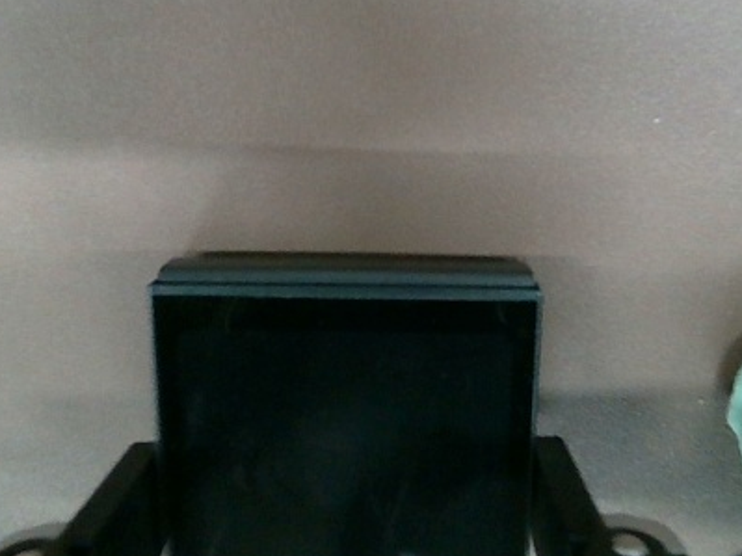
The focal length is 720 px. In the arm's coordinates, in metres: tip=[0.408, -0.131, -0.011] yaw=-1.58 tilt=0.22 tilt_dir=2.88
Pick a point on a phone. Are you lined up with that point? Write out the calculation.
Phone: at (346, 430)
Going straight down, the gripper lands at: (347, 461)
Offset right in the picture ≈ 0.003 m
Offset up in the picture ≈ 0.023 m
Picture right, in the arm's axes = (cos(yaw), sin(yaw)) = (cos(-1.58), sin(-1.58)) = (-0.009, -1.000)
Picture up, in the arm's axes = (-sin(yaw), cos(yaw)) = (1.000, -0.009)
Move = offset right × picture right + offset up × picture up = 0.003 × (-0.009, -1.000) + 0.023 × (1.000, -0.009) = (0.023, -0.003) m
New position = tip + move = (0.408, -0.131) + (0.023, -0.003) = (0.431, -0.134) m
Length of the move = √(0.023² + (-0.003)²) = 0.023 m
Lined up (within 0.02 m)? 0.023 ≥ 0.02, so no
